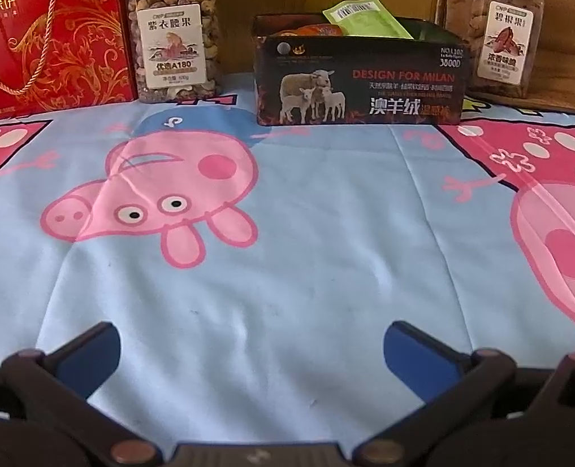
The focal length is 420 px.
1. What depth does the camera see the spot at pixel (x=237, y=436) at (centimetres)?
16.5 centimetres
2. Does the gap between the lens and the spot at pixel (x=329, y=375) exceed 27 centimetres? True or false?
false
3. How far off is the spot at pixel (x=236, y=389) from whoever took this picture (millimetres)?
181 millimetres
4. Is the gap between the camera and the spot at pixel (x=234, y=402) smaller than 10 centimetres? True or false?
false
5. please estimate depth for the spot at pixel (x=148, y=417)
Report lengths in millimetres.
168 millimetres
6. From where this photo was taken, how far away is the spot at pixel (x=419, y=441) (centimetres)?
6.2 centimetres
